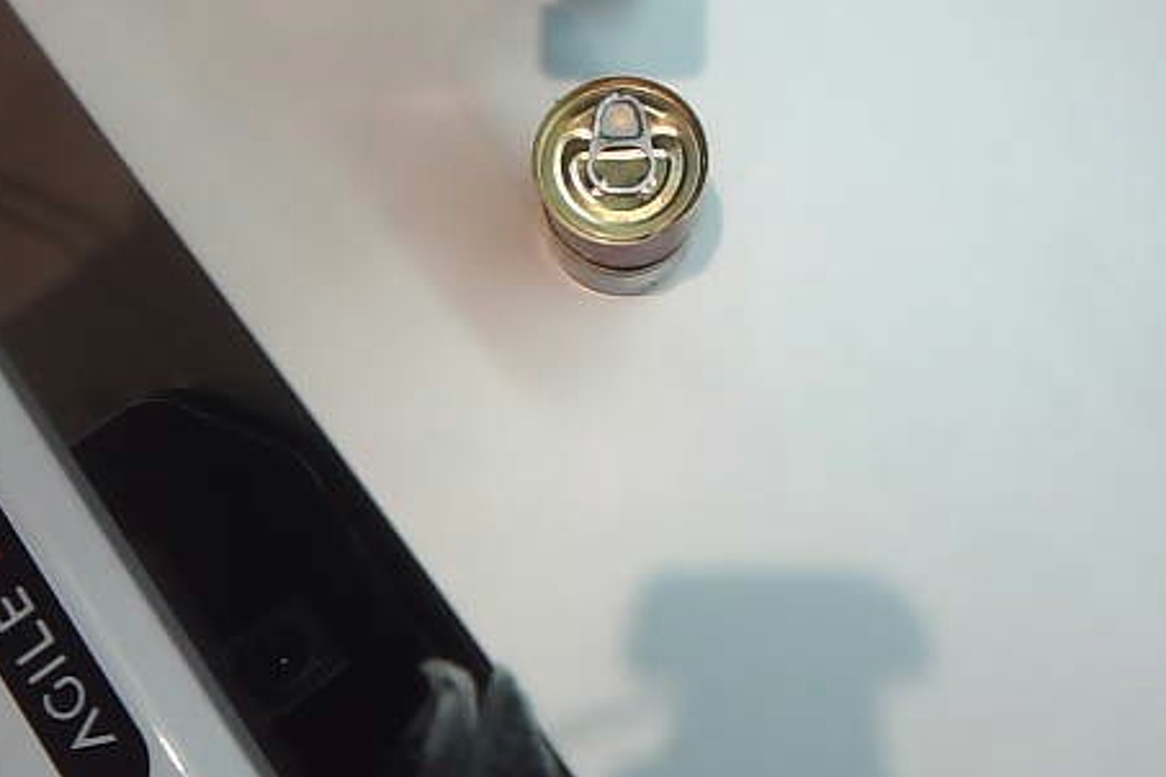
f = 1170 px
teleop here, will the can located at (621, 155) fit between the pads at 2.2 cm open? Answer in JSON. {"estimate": false}
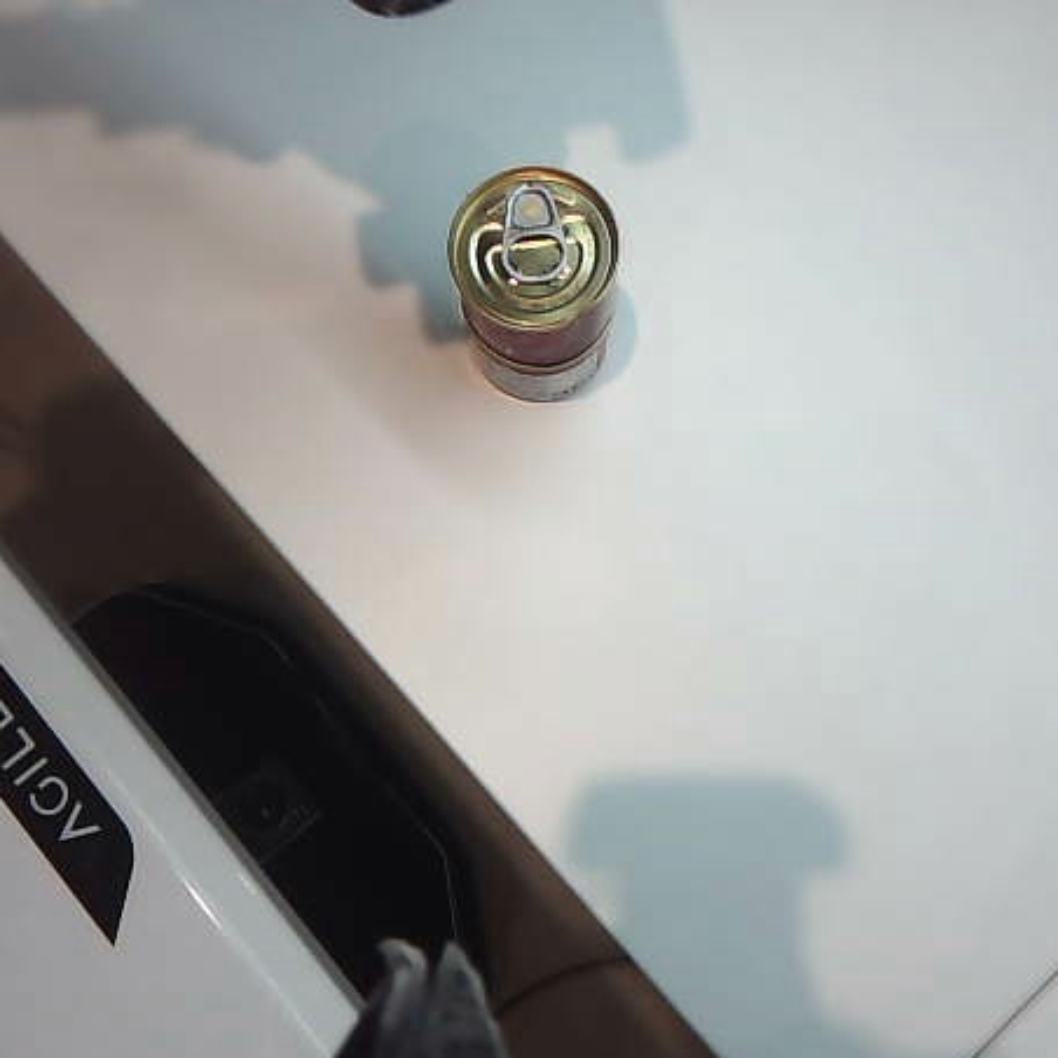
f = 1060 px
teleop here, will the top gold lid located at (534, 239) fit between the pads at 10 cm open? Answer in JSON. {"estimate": true}
